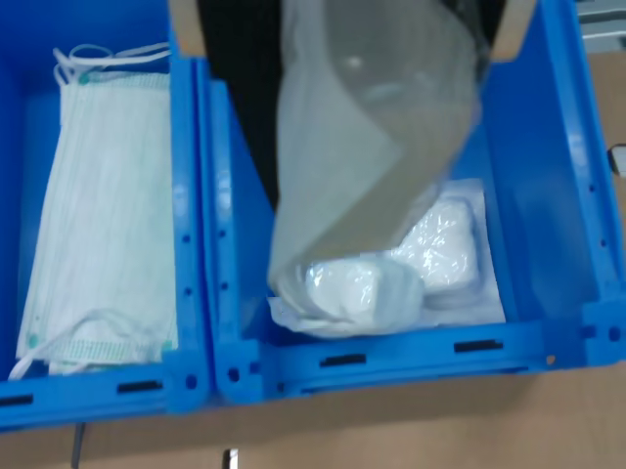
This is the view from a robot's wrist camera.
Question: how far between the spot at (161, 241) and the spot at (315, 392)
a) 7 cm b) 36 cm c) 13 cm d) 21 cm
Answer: c) 13 cm

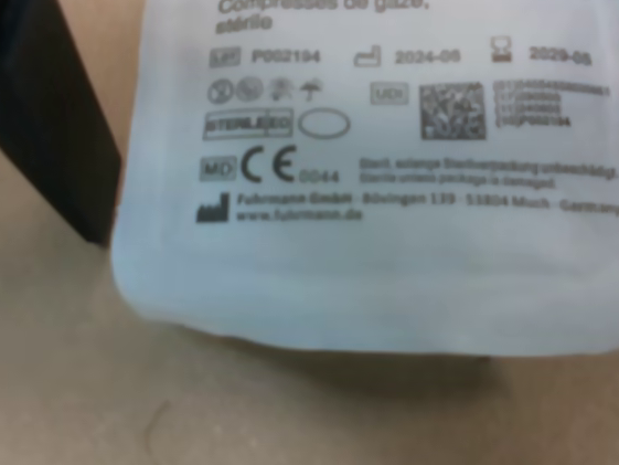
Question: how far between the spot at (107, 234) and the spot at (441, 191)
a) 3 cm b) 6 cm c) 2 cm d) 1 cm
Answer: b) 6 cm

